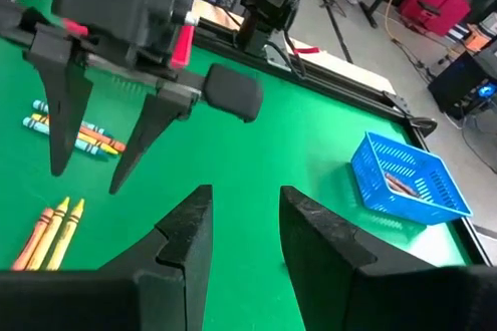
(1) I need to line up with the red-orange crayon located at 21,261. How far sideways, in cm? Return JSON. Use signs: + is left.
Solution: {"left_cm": 16.2}
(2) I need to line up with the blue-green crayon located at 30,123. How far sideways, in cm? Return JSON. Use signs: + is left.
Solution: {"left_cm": 20.3}
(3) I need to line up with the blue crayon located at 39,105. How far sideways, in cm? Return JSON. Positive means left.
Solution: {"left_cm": 20.4}
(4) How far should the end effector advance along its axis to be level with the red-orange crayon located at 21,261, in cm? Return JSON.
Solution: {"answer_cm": 10.4}
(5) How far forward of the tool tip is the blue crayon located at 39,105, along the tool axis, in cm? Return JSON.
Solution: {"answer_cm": 24.2}
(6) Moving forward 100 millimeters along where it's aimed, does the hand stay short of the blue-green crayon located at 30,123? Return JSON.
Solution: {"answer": true}
